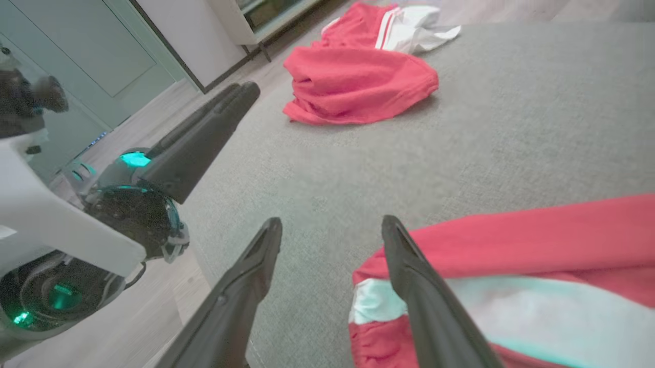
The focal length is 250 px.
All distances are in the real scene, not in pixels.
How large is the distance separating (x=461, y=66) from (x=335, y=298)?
0.292 metres

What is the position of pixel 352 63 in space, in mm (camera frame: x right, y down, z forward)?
(28, -163, 289)

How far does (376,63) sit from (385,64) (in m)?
0.010

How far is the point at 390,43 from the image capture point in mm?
385

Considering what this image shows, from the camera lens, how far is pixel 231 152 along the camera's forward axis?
42.4 cm

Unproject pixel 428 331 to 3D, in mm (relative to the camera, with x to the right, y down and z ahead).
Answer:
(26, 32, 64)

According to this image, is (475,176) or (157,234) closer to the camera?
(157,234)

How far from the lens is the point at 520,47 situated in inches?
10.67

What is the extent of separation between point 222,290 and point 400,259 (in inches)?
2.18

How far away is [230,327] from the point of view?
2.48 inches

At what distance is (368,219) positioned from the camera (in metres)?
0.215

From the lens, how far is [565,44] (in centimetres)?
24.6

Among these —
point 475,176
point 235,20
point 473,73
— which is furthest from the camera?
point 235,20

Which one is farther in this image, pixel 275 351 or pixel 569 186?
pixel 275 351

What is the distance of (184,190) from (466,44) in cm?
37.3

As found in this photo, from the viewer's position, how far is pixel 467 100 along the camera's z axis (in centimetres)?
24.6

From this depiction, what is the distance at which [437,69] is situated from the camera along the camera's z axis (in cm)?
30.5

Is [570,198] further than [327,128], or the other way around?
[327,128]

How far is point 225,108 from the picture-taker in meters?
0.147

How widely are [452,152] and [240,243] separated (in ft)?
0.763

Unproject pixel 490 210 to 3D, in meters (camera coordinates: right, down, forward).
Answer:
(0.112, 0.004, 0.171)

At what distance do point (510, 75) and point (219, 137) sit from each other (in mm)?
279

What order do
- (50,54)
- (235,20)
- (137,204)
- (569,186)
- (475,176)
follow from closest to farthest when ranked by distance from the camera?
(137,204) → (569,186) → (475,176) → (235,20) → (50,54)
